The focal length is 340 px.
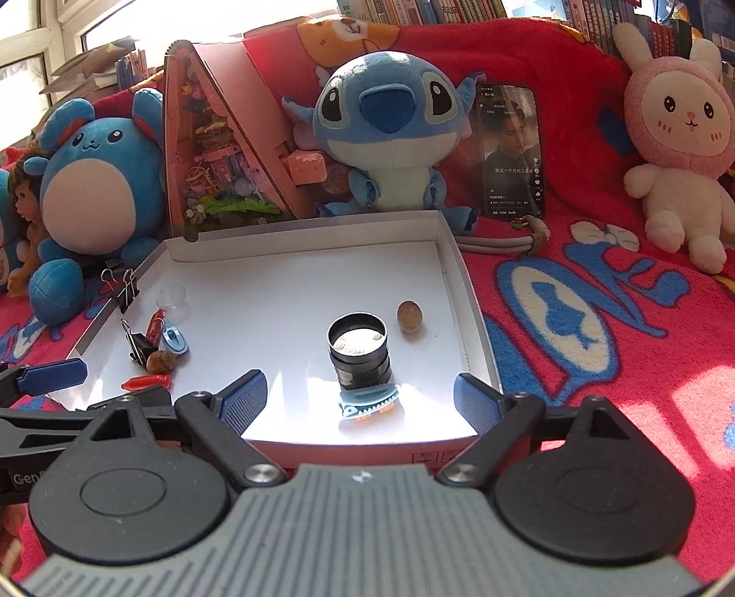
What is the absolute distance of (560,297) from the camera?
23.9cm

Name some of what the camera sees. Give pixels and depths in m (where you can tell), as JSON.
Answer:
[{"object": "blue shark-shaped clip", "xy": [367, 402], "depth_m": 0.180}, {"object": "pink rabbit plush", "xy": [675, 142]}, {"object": "black cylindrical jar", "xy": [359, 351], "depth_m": 0.182}, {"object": "blue big-eared plush", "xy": [391, 133], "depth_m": 0.269}, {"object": "phone", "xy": [510, 152], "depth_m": 0.341}, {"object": "red blanket", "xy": [573, 367], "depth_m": 0.188}]

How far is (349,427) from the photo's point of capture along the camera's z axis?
181 mm

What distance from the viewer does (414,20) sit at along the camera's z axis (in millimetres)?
343

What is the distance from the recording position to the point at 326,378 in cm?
20.9

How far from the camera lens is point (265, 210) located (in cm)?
34.1

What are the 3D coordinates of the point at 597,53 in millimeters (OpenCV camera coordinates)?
(285, -289, 264)

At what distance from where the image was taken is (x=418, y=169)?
0.307 metres

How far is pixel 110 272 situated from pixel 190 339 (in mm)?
235

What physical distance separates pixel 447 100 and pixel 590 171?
0.712 feet

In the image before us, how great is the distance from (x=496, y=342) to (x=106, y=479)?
0.725ft

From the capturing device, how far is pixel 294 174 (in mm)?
338

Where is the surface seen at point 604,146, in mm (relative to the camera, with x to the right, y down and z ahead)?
(307, -185, 326)

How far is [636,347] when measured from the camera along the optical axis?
187 millimetres

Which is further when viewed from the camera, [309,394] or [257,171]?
[257,171]

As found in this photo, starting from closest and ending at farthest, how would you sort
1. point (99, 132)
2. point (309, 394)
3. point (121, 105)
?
1. point (309, 394)
2. point (99, 132)
3. point (121, 105)

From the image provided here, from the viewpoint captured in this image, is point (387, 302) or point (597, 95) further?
point (597, 95)

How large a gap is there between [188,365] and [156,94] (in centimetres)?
30.7
